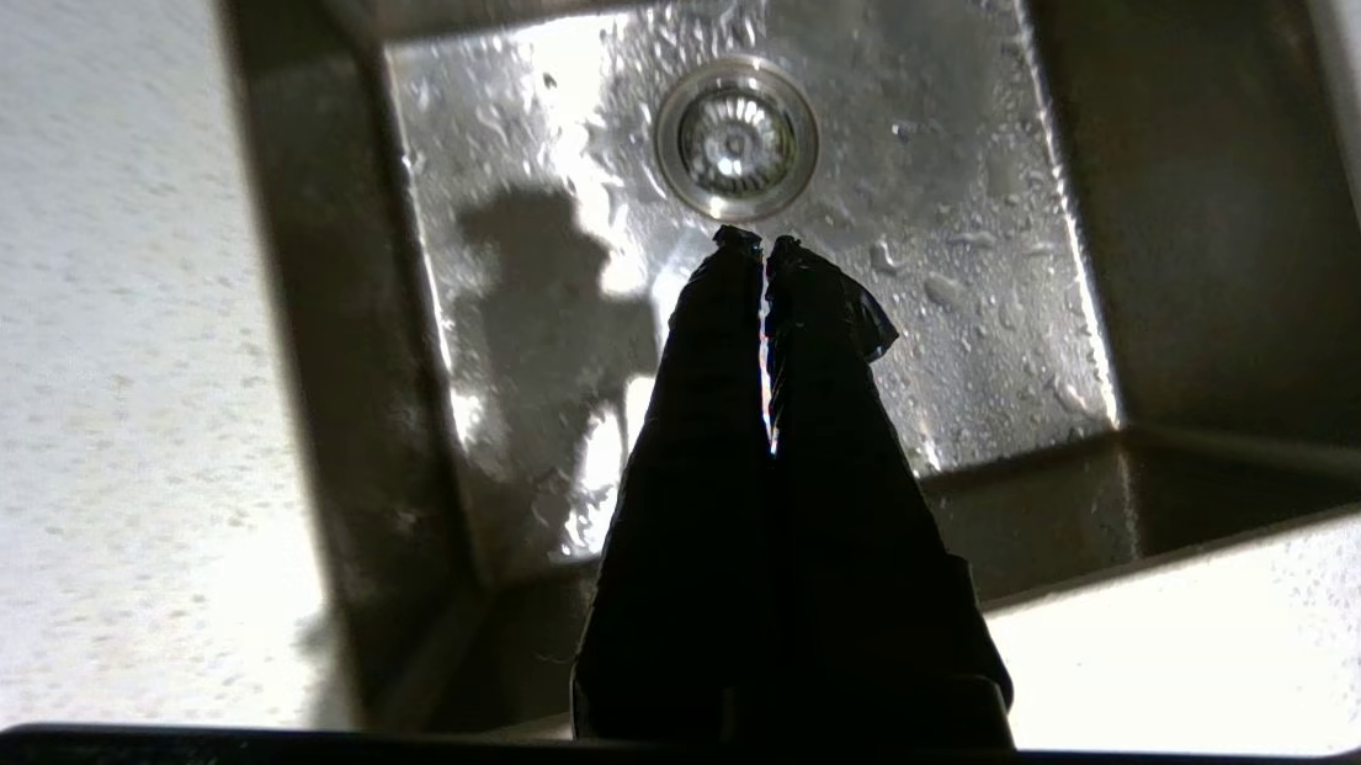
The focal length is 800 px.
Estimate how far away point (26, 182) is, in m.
0.33
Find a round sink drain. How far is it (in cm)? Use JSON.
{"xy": [734, 122], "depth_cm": 58.3}
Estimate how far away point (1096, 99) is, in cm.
55.0
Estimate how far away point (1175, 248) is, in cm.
50.8
